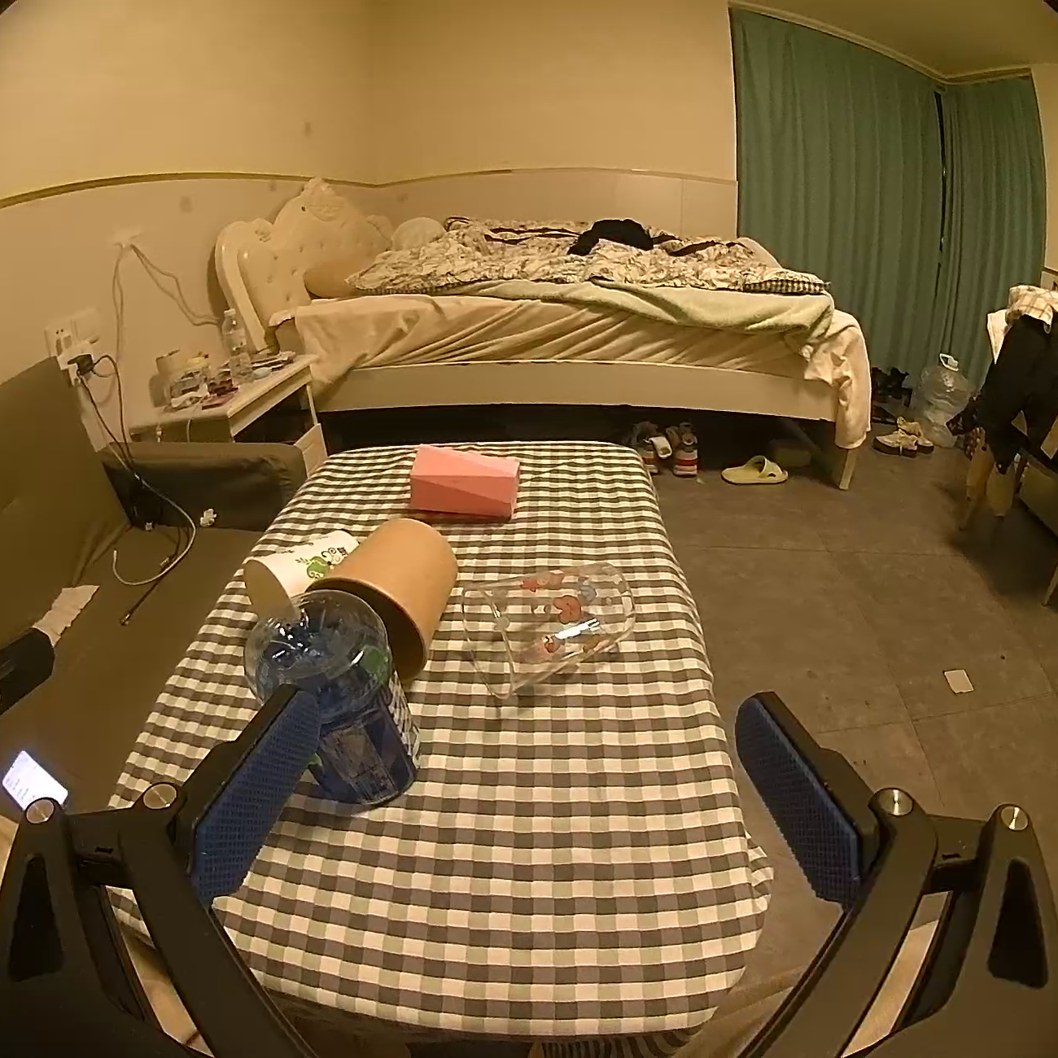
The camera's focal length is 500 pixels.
How wide do my fingers need to spread to hold the pink tissue box seen at 465,481? Roughly is fine.
6 centimetres

Between the brown paper cup seen at 400,589 and the bed seen at 571,343, what's the distance? Roughly is fine.
128 centimetres

Which of the pink tissue box seen at 465,481 or the blue label seen at 342,699 is the shorter distance from the camera?
the blue label

what depth is the bed seen at 571,343 at
Roughly is fine.
139 centimetres

Please tell me whether the white printed paper cup seen at 298,561 or the checked table seen at 553,814 is farther from the camera.
the white printed paper cup

depth of the brown paper cup seen at 400,589
Roughly is fine.
29 centimetres

